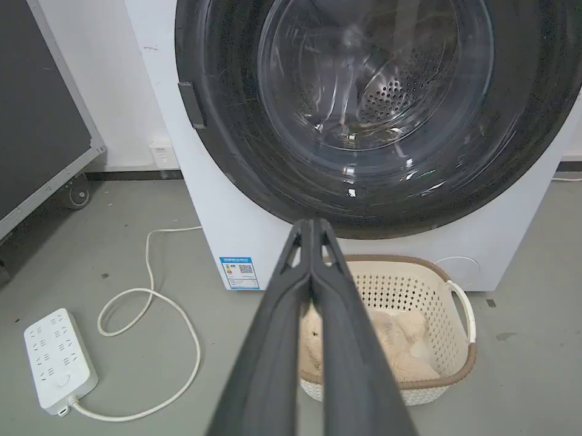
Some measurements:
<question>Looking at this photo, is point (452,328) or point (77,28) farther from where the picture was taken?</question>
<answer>point (77,28)</answer>
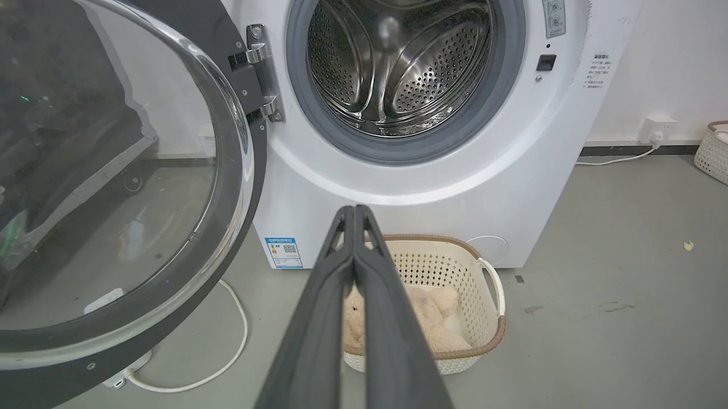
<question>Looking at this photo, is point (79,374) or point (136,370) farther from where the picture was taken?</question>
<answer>point (136,370)</answer>
